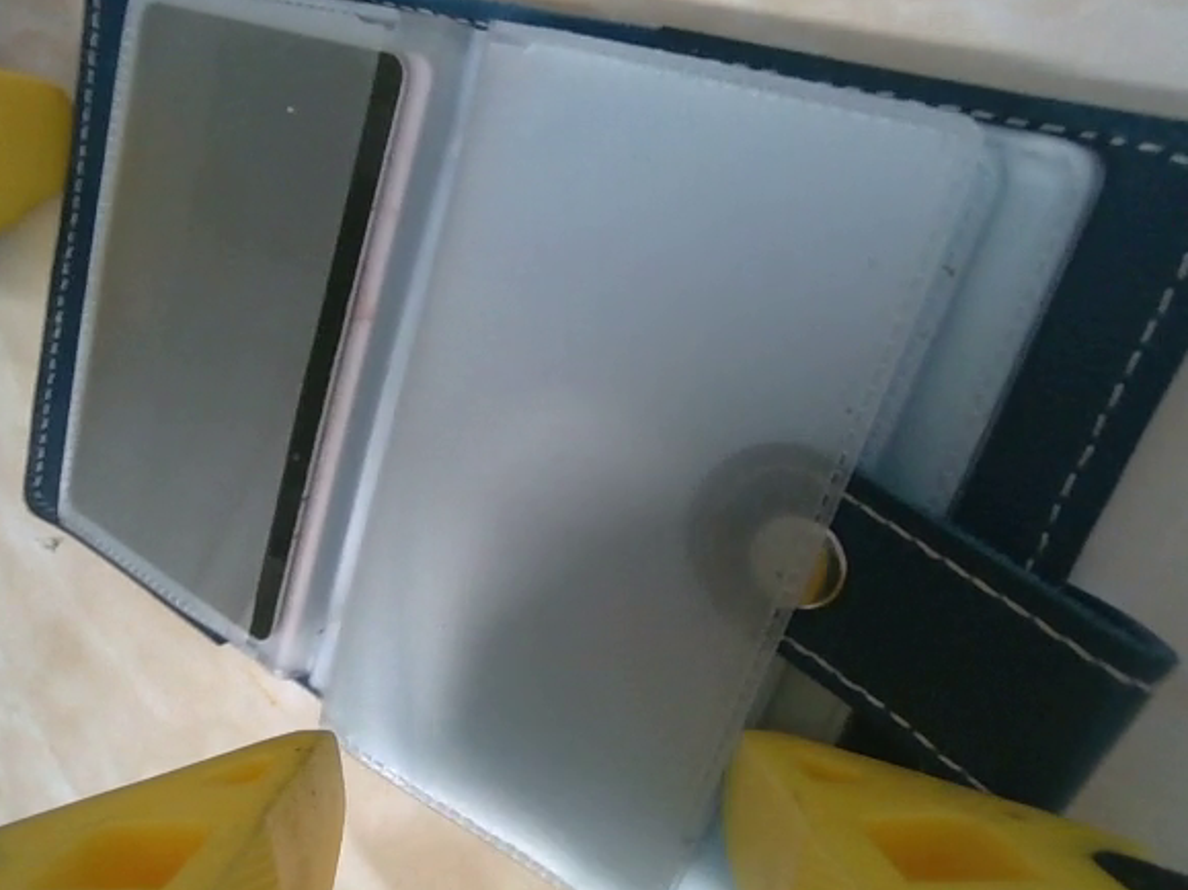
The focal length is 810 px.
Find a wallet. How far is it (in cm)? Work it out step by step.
Pixel: (598, 394)
Edge pixels: (532, 867), (684, 32)
Size in pixels = sqrt((684 - 532)^2 + (867 - 32)^2) = 849 px
Actual size ≈ 10.4 cm
Depth = focal length * actual size / size in pixels = 810 * 10.4 / 849 = 9.9 cm
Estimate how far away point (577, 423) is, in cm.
9.5
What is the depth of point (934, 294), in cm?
7.6
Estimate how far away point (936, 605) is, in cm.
7.5
